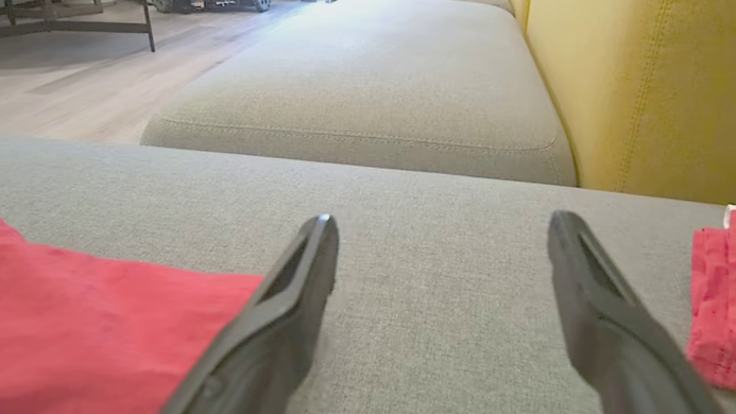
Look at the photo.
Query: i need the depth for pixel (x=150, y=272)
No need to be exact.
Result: 26 centimeters
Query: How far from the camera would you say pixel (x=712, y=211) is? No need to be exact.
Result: 40 centimeters
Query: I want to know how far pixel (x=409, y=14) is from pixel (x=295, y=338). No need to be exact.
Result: 121 centimeters
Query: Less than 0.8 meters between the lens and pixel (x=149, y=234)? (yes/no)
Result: Yes
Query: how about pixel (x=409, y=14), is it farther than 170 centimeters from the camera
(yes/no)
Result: No
